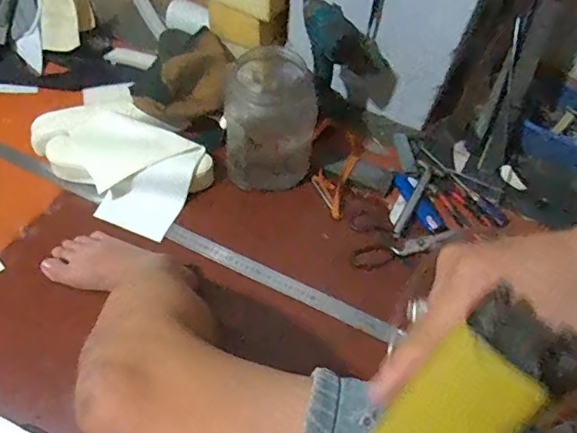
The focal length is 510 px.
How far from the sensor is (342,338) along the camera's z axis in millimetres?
788

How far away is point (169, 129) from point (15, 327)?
0.420 meters

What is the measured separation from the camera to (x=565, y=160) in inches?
39.82

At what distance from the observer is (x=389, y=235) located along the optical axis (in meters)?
0.888

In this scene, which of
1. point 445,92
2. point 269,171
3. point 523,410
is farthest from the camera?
point 445,92

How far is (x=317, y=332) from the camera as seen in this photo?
0.794m

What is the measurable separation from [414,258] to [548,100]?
495 mm

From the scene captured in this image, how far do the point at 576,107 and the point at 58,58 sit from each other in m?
1.103

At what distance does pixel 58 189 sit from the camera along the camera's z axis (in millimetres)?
899

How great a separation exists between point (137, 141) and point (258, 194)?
0.237 meters

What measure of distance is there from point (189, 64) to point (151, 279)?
54.2 centimetres

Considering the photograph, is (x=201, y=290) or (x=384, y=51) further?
(x=384, y=51)

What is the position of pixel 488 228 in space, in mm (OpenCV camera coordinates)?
(356, 21, 928)

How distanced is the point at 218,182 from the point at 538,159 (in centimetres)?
61.7

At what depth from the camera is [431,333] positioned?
0.891ft

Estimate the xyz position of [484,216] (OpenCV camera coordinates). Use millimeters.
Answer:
(356, -1, 946)

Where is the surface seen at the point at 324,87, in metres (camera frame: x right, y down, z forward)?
(0.068, -0.245, 0.968)

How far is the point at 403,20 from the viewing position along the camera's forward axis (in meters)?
0.904

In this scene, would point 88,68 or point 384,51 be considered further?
point 88,68

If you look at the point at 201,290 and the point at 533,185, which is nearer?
the point at 201,290

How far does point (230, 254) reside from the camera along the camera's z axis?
851 mm

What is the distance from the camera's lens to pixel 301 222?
902 mm

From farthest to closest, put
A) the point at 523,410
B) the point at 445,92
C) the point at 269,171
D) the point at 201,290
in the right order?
the point at 445,92
the point at 269,171
the point at 201,290
the point at 523,410
